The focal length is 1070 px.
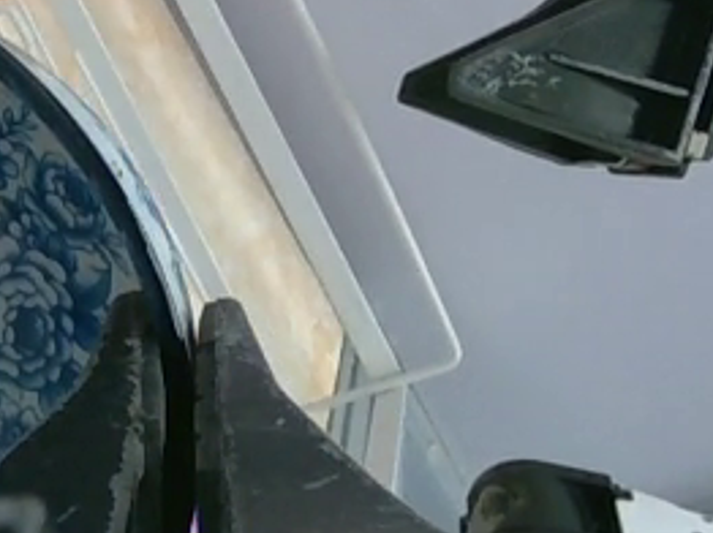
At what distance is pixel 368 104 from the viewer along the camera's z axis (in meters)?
0.793

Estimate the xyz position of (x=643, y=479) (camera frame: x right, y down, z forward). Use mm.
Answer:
(225, 170, 916)

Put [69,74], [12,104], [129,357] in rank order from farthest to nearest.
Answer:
[69,74] > [12,104] > [129,357]

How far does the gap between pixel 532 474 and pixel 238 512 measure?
0.509m

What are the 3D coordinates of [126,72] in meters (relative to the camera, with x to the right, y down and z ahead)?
(-0.134, -0.113, 0.602)

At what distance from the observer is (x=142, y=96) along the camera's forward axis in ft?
2.010

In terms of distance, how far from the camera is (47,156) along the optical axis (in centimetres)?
14.8

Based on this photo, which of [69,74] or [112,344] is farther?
[69,74]

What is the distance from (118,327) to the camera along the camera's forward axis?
0.127 metres

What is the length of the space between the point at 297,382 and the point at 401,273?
205mm

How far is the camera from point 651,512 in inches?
22.16

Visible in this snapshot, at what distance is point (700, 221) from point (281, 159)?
1.519ft

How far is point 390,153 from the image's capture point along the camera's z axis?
810mm

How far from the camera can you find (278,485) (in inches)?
3.32

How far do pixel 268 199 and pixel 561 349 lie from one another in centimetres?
27.3

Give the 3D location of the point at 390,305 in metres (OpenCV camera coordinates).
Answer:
(0.024, 0.030, 0.869)

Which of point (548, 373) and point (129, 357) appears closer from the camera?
point (129, 357)

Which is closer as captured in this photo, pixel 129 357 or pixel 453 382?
pixel 129 357

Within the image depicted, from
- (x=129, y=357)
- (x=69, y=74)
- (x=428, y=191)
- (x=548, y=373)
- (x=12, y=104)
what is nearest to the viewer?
(x=129, y=357)

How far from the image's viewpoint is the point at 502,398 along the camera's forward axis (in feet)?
2.938

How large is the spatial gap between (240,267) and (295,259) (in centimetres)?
10.7

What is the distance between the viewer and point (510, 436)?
0.910 m

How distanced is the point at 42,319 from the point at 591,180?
2.265 ft
